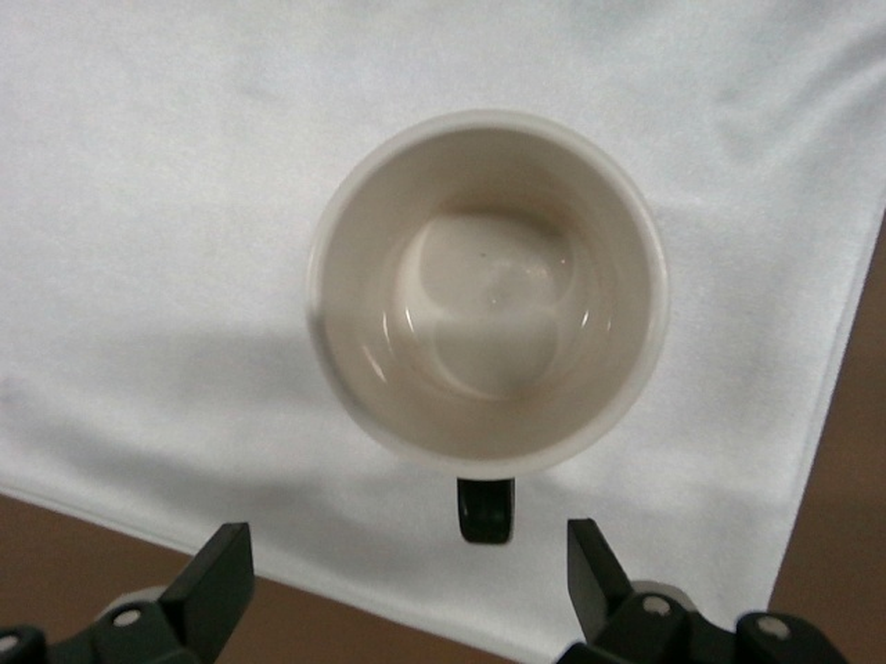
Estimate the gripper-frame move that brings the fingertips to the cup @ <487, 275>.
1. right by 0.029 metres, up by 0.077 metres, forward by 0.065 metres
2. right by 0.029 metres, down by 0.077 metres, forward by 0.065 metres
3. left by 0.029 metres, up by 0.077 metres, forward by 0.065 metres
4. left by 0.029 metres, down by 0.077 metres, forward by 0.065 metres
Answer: 1.
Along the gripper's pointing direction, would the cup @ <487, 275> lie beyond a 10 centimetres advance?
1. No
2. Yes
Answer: 1.
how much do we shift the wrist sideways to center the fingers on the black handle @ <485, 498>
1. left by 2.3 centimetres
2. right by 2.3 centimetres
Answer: 2.
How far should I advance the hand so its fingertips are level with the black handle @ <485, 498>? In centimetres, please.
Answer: 0.7 centimetres.
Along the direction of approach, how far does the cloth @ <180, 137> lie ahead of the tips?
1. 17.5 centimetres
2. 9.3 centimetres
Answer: 2.
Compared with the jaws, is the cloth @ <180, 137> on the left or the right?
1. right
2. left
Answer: 2.
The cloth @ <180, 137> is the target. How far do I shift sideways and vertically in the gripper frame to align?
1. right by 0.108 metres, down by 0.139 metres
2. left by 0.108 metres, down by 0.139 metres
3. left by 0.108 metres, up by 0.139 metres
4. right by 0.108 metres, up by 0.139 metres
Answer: 3.
